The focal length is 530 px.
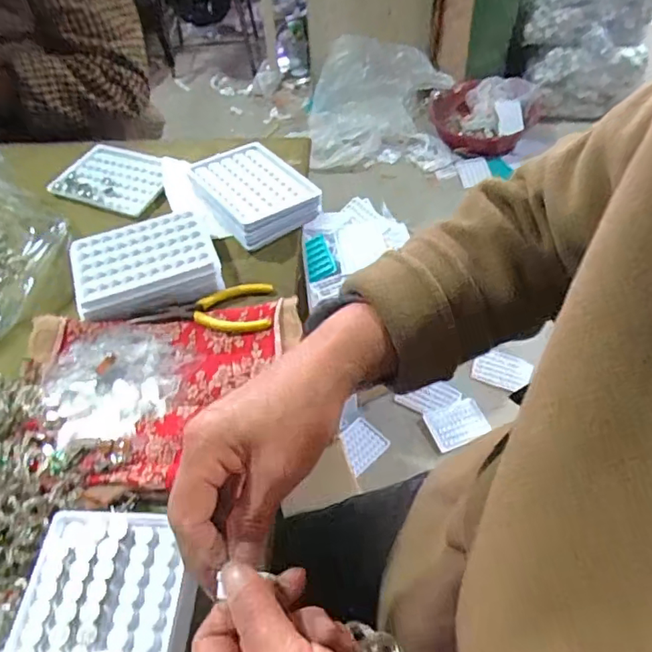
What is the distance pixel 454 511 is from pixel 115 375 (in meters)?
0.294

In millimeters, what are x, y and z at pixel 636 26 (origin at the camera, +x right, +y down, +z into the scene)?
(981, -947, 1680)

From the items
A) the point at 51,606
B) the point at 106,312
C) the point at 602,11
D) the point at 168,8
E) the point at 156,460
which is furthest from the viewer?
the point at 168,8

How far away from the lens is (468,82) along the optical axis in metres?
1.871

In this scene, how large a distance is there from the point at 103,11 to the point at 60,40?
7.4cm

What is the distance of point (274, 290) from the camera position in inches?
19.84

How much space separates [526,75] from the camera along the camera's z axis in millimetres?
1850

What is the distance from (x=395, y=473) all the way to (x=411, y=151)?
1142 mm

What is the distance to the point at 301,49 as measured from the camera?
7.030 feet

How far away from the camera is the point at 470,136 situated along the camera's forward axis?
5.989ft

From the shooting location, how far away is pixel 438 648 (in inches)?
13.56

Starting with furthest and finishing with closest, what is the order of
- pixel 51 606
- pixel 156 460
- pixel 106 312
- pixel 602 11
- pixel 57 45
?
pixel 602 11 > pixel 57 45 > pixel 106 312 > pixel 156 460 > pixel 51 606

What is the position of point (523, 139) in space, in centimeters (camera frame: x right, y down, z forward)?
(65.0, -61.5, 175.3)

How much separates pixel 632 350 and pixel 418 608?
0.907 feet

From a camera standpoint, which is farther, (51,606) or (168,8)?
(168,8)

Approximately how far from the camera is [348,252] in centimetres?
104.6

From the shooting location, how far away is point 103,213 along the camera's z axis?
0.583 metres

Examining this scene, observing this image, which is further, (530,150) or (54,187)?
(530,150)

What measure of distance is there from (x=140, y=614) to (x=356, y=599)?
0.921 ft

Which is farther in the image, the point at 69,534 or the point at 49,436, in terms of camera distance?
the point at 49,436

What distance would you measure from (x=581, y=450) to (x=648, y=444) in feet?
0.071

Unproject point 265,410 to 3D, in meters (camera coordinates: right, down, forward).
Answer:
(-0.031, 0.044, 0.276)

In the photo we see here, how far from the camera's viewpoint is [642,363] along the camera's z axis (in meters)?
0.186
